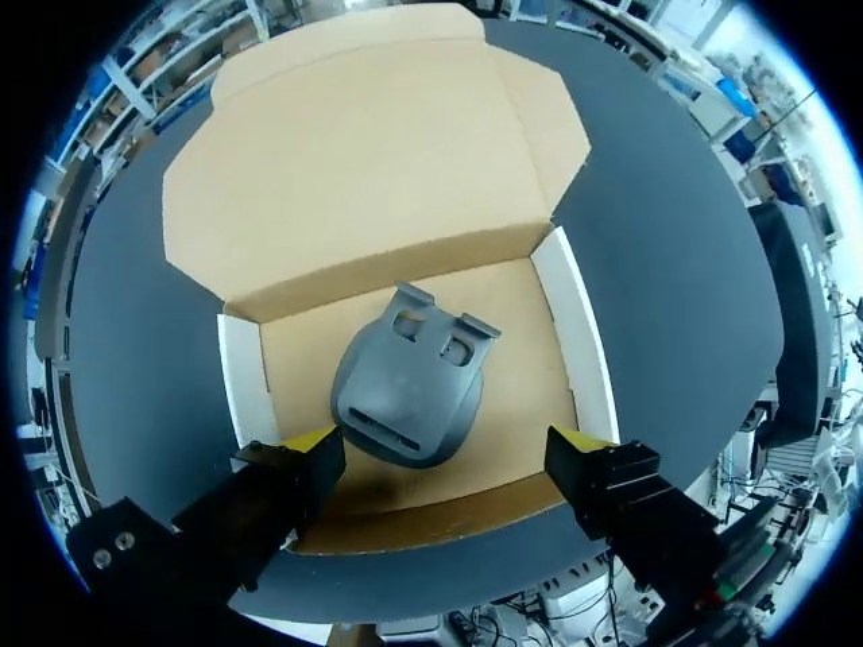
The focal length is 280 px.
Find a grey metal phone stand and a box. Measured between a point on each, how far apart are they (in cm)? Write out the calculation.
Grey metal phone stand: pixel (407, 386), depth ≈ 14.8 cm
Box: pixel (244, 384), depth ≈ 13.3 cm
Difference in the image plane ≈ 9.6 cm
Depth difference = 14.8 - 13.3 = 1.5 cm
Distance = √(difference in the image plane² + depth difference²) = √(9.6² + 1.5²) = 9.7 cm
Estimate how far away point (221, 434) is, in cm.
15.2
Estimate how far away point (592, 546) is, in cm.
15.6
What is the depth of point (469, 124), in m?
0.125
